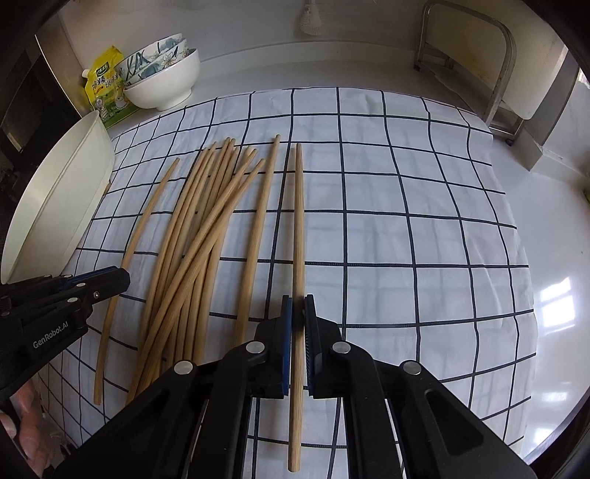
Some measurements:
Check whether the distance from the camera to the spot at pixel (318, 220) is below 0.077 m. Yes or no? No
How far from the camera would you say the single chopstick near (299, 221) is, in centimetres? 15.3 cm
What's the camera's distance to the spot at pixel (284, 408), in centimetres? 11.0 cm
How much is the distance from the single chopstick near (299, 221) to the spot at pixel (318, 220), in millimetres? 14 mm
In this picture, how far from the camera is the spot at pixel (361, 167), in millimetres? 174 mm
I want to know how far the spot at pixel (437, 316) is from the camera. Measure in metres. 0.121 m
